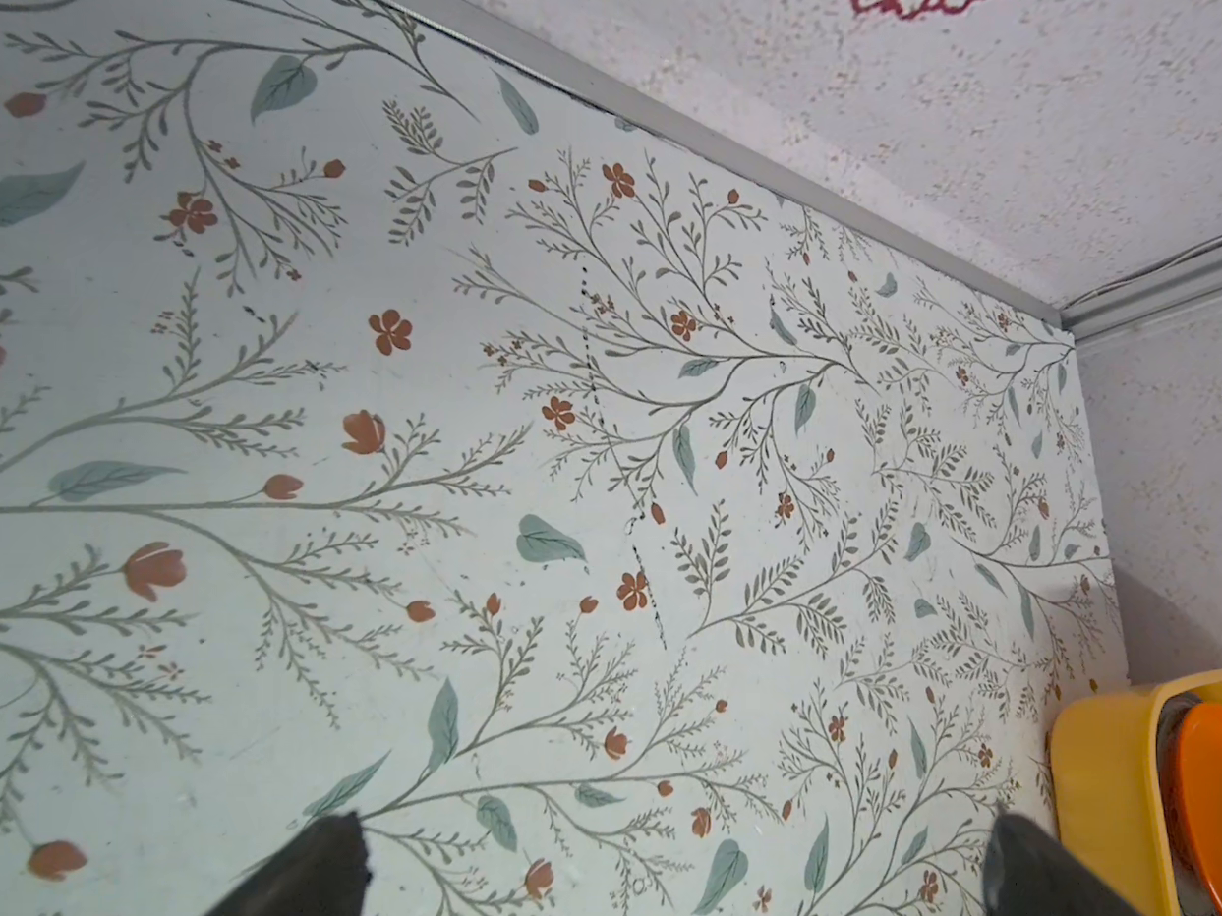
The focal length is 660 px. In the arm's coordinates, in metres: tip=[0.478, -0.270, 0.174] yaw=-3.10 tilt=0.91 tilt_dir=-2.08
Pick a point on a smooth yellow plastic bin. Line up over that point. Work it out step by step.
Smooth yellow plastic bin: pixel (1111, 817)
Where the gripper would land: (387, 748)
Error right in the image ≈ 0.424 m
Error up in the image ≈ -0.061 m
Image right, in the arm's axes = (cos(yaw), sin(yaw)) = (cos(-3.10), sin(-3.10)) = (-0.999, -0.042)
Image up, in the arm's axes = (-sin(yaw), cos(yaw)) = (0.042, -0.999)
Move = error right * image right + error up * image up = 0.424 * (-0.999, -0.042) + (-0.061) * (0.042, -0.999) = (-0.426, 0.043) m
Target = tip + move = (0.478, -0.270) + (-0.426, 0.043) = (0.052, -0.227) m
Length of the move = sqrt((-0.426)^2 + 0.043^2) = 0.428 m
Lined up to begin with (within 0.02 m)? 0.428 >= 0.02, so no
